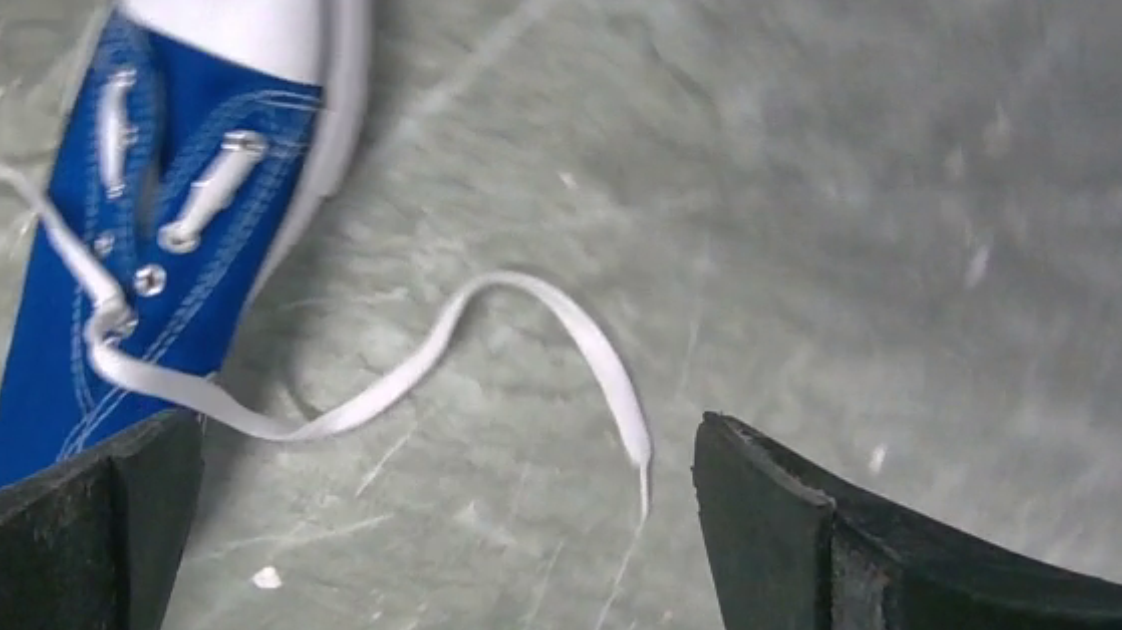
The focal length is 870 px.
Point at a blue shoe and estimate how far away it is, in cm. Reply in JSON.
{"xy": [217, 105], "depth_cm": 25.5}
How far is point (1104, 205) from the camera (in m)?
0.259
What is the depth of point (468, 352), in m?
0.298
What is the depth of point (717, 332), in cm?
28.3
